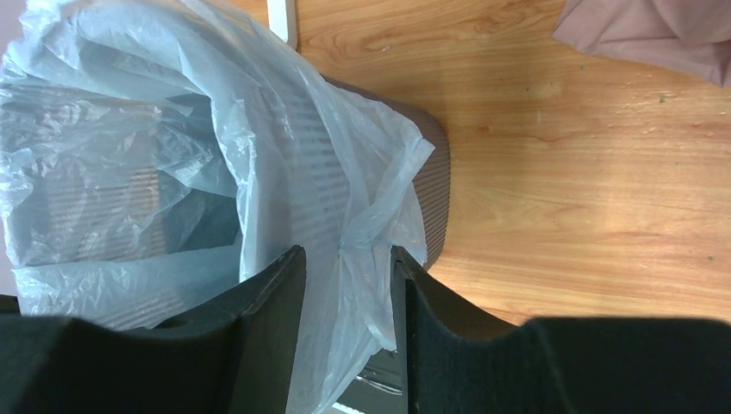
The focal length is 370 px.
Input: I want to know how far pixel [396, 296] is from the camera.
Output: 4.8 in
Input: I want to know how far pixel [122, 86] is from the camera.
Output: 9.1 in
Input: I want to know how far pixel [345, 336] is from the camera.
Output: 7.5 in
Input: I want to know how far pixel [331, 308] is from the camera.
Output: 7.0 in
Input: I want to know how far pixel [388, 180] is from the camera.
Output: 7.1 in
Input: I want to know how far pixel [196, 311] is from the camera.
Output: 3.2 in
